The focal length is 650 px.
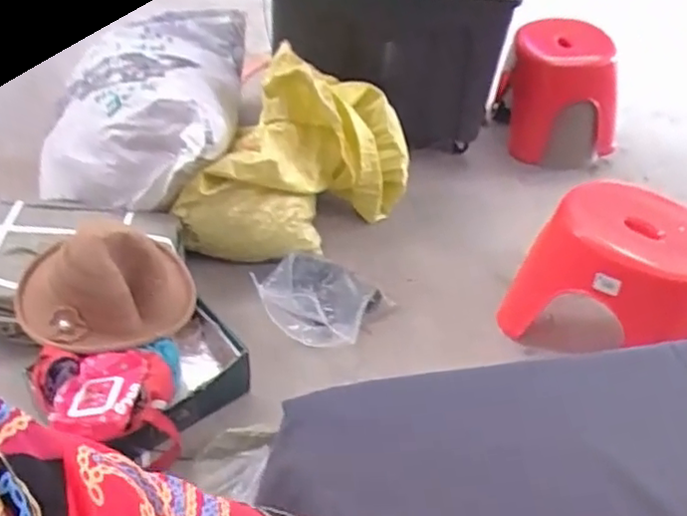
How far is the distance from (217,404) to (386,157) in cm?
65.3

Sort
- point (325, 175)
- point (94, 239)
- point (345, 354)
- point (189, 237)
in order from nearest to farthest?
point (94, 239), point (345, 354), point (189, 237), point (325, 175)

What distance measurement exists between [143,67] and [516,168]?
956 millimetres

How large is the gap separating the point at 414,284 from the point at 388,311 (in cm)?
14.6

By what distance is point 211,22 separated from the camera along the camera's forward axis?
1722mm

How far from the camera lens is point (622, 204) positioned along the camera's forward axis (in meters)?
1.17

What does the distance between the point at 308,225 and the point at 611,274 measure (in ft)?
1.89

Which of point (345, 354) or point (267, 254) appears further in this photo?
point (267, 254)

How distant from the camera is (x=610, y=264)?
1.10m

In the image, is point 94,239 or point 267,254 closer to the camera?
point 94,239

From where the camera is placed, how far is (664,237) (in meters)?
1.17

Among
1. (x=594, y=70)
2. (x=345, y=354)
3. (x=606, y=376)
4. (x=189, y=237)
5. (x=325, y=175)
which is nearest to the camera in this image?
(x=606, y=376)

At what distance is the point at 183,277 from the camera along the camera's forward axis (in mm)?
1122

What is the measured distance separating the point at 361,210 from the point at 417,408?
890mm

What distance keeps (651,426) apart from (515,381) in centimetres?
12.1

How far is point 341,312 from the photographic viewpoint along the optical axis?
1.21 metres

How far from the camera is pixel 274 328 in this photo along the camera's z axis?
116.6 centimetres

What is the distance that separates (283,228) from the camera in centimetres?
129.5

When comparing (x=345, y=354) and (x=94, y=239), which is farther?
(x=345, y=354)

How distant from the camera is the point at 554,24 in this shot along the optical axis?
72.79 inches

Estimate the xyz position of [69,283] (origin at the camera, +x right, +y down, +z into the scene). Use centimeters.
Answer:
(-43.0, 4.0, 102.1)

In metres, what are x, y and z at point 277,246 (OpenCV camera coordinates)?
(-0.134, -0.023, 1.314)

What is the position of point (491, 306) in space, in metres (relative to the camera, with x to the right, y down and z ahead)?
(0.323, 0.106, 1.424)
